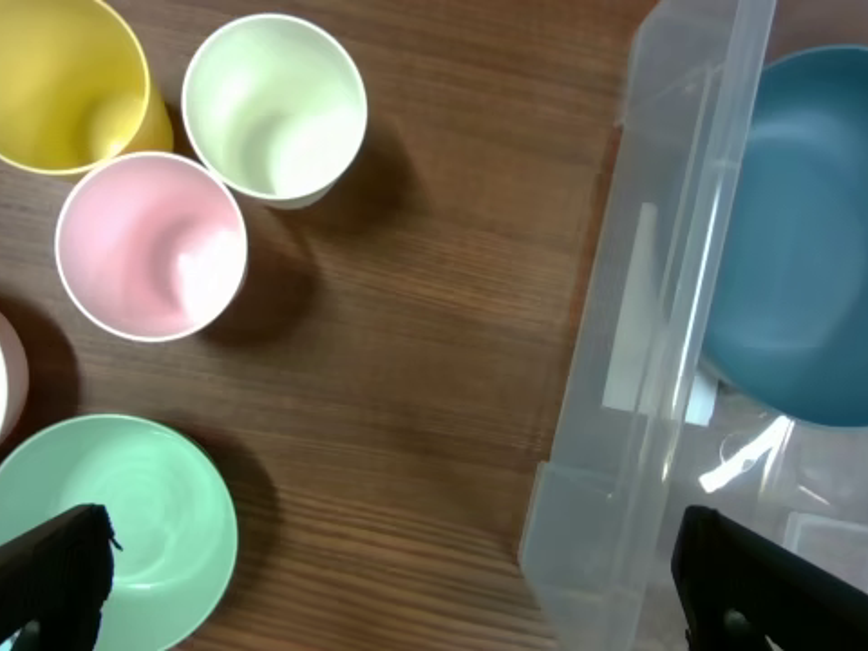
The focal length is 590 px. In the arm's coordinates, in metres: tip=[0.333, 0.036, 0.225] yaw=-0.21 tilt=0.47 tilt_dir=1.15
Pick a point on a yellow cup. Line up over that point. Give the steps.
Yellow cup: at (60, 107)
Going straight down, the gripper lands at: (348, 388)
Offset right in the picture ≈ -0.147 m
Offset up in the picture ≈ 0.143 m
Picture right, in the arm's axes = (cos(yaw), sin(yaw)) = (cos(-0.21), sin(-0.21)) = (0.978, -0.208)
Picture up, in the arm's axes = (-sin(yaw), cos(yaw)) = (0.208, 0.978)
Move = offset right * picture right + offset up * picture up = -0.147 * (0.978, -0.208) + 0.143 * (0.208, 0.978) = (-0.114, 0.170) m
New position = tip + move = (0.333, 0.036) + (-0.114, 0.170) = (0.219, 0.206) m
Length of the move = sqrt((-0.114)^2 + 0.170^2) = 0.205 m
Already lined up (within 0.02 m)? 0.205 >= 0.02, so no
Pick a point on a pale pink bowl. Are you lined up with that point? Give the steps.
Pale pink bowl: at (152, 234)
Going straight down, the gripper lands at: (348, 388)
Offset right in the picture ≈ -0.105 m
Offset up in the picture ≈ 0.083 m
Picture right, in the arm's axes = (cos(yaw), sin(yaw)) = (cos(-0.21), sin(-0.21)) = (0.978, -0.208)
Picture up, in the arm's axes = (-sin(yaw), cos(yaw)) = (0.208, 0.978)
Move = offset right * picture right + offset up * picture up = -0.105 * (0.978, -0.208) + 0.083 * (0.208, 0.978) = (-0.085, 0.103) m
New position = tip + move = (0.333, 0.036) + (-0.085, 0.103) = (0.248, 0.139) m
Length of the move = sqrt((-0.085)^2 + 0.103^2) = 0.134 m
Lined up (within 0.02 m)? 0.134 >= 0.02, so no
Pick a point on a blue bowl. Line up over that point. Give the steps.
Blue bowl: at (839, 333)
Going straight down, the gripper lands at: (348, 388)
Offset right in the picture ≈ 0.300 m
Offset up in the picture ≈ 0.033 m
Picture right, in the arm's axes = (cos(yaw), sin(yaw)) = (cos(-0.21), sin(-0.21)) = (0.978, -0.208)
Picture up, in the arm's axes = (-sin(yaw), cos(yaw)) = (0.208, 0.978)
Move = offset right * picture right + offset up * picture up = 0.300 * (0.978, -0.208) + 0.033 * (0.208, 0.978) = (0.300, -0.030) m
New position = tip + move = (0.333, 0.036) + (0.300, -0.030) = (0.633, 0.006) m
Length of the move = sqrt(0.300^2 + (-0.030)^2) = 0.301 m
Already lined up (within 0.02 m)? 0.301 >= 0.02, so no
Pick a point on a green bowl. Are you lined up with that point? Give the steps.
Green bowl: at (116, 462)
Going straight down, the gripper lands at: (348, 388)
Offset right in the picture ≈ -0.125 m
Offset up in the picture ≈ -0.040 m
Picture right, in the arm's axes = (cos(yaw), sin(yaw)) = (cos(-0.21), sin(-0.21)) = (0.978, -0.208)
Picture up, in the arm's axes = (-sin(yaw), cos(yaw)) = (0.208, 0.978)
Move = offset right * picture right + offset up * picture up = -0.125 * (0.978, -0.208) + (-0.040) * (0.208, 0.978) = (-0.131, -0.013) m
New position = tip + move = (0.333, 0.036) + (-0.131, -0.013) = (0.202, 0.023) m
Length of the move = sqrt((-0.131)^2 + (-0.013)^2) = 0.132 m
Lined up (within 0.02 m)? 0.132 >= 0.02, so no
